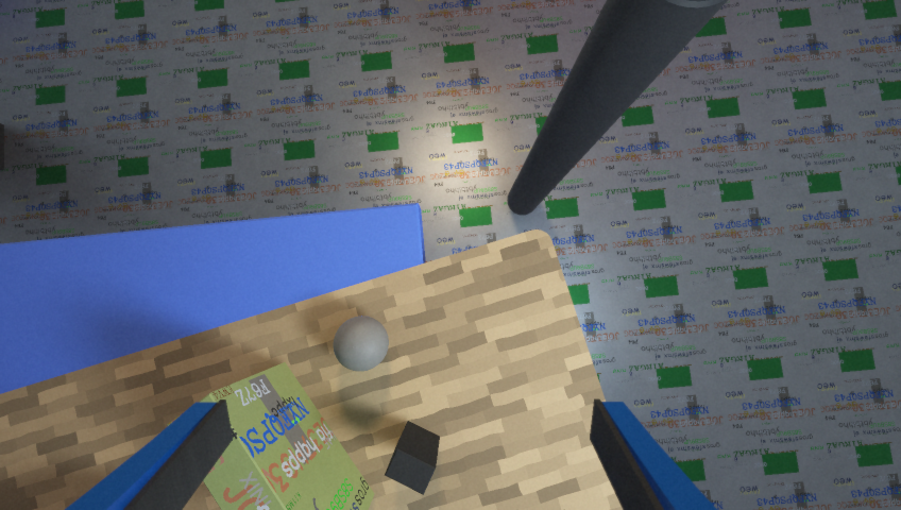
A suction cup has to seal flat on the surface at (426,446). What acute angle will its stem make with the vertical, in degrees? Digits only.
90
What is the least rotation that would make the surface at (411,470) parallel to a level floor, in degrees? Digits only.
0
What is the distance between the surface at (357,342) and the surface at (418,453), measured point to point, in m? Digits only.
0.082
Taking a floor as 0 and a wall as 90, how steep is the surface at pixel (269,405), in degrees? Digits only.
90
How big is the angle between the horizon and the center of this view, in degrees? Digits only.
85
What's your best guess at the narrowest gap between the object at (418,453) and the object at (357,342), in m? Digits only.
0.049
